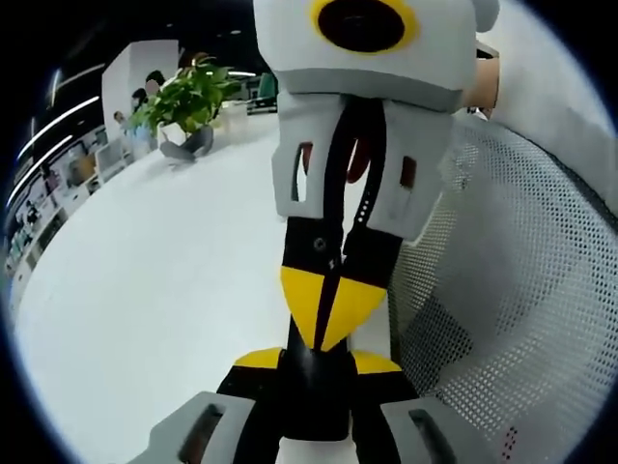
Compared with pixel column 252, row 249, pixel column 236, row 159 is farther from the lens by 219 millimeters.
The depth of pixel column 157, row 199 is 299 millimeters.
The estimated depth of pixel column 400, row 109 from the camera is 62 millimeters.
